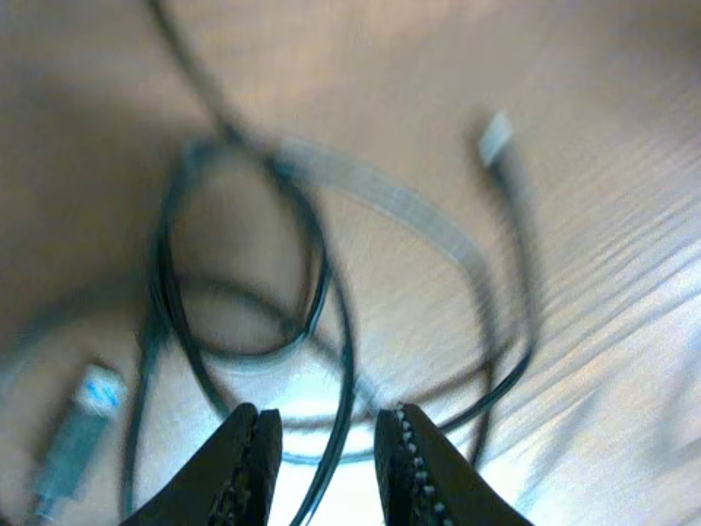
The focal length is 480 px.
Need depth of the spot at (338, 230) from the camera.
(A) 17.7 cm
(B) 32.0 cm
A
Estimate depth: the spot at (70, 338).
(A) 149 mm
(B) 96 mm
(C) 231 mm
A
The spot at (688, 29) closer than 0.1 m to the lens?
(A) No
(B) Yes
A
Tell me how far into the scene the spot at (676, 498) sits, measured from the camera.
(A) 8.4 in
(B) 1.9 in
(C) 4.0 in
A
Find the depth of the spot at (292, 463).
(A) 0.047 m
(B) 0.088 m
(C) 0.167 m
C
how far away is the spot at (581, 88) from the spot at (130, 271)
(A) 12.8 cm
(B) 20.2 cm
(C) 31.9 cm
B
